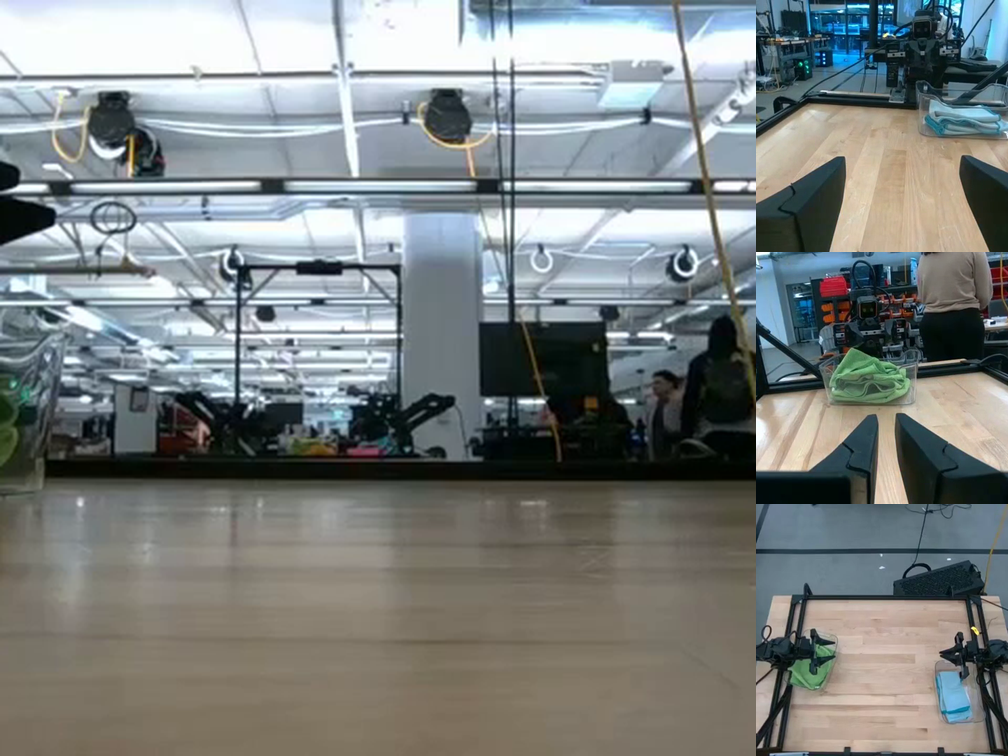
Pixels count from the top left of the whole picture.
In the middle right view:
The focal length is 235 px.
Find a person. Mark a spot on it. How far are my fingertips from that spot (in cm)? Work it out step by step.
Where the fingertips would meet: at (885, 423), depth ≈ 10.9 cm
Person: at (952, 295), depth ≈ 145.8 cm
Forward = object depth - fingertip depth = 145.8 - 10.9 = 134.9 cm
Right of the fingertips ≈ 55.1 cm
Down from the fingertips ≈ -56.8 cm
Distance = √(forward² + right² + down²) = √(134.9² + 55.1² + (-56.8)²) = 156.4 cm
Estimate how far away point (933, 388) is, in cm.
66.8
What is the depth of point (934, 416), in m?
0.508
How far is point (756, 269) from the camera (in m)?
5.271
